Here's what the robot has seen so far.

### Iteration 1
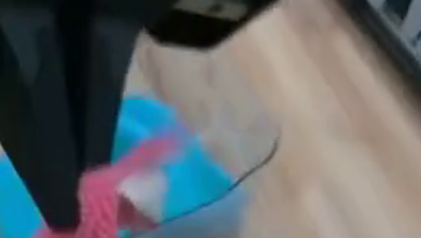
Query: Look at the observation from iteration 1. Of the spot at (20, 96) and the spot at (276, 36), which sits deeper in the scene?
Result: spot at (276, 36)
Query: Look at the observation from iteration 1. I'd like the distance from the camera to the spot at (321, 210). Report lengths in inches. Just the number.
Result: 19.4

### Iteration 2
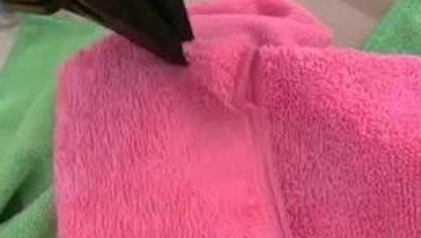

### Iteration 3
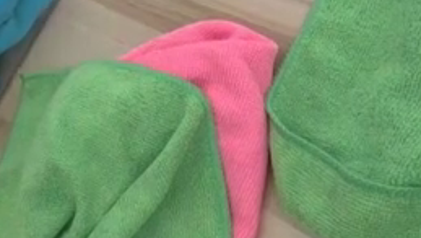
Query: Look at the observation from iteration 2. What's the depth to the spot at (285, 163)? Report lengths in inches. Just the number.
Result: 10.5
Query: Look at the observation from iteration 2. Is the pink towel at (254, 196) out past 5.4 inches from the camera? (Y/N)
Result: Y
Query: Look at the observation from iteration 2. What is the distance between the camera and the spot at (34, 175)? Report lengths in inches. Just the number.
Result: 11.1
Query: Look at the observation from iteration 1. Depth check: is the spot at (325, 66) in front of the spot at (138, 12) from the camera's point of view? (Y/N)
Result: N
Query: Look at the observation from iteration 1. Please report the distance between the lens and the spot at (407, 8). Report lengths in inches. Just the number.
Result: 28.4
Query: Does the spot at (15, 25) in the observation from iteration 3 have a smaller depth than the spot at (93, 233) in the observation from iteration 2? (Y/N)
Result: N
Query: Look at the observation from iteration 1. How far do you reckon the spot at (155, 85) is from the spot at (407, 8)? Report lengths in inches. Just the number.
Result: 13.0
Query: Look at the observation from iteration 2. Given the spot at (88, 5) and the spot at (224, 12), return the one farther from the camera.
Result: spot at (224, 12)
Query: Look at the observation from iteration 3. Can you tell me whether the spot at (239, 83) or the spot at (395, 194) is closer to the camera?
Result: spot at (395, 194)
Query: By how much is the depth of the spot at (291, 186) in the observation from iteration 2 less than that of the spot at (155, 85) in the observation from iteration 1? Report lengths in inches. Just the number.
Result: 12.9
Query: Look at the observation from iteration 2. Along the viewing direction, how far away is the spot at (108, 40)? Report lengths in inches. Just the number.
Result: 10.4
